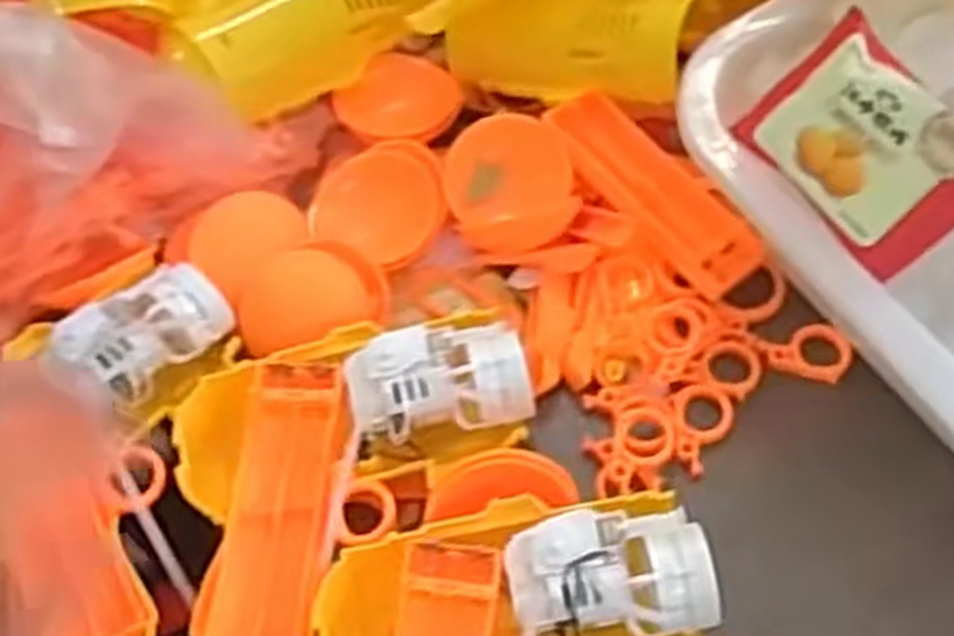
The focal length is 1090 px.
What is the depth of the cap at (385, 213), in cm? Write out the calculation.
Endpoints: (307, 208), (447, 207)
Physical span ~ 6.1 cm
Span in the image = sqrt((447 - 307)**2 + (208 - 207)**2) = 140 px
Depth = focal length * physical span / span in the image = 1090 * 6.1 / 140 = 47.5 cm
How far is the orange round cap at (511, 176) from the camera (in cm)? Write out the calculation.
Endpoints: (511, 113), (511, 255)
Physical span ~ 6.2 cm
Span in the image = 255 - 113 = 142 px
Depth = focal length * physical span / span in the image = 1090 * 6.2 / 142 = 47.6 cm
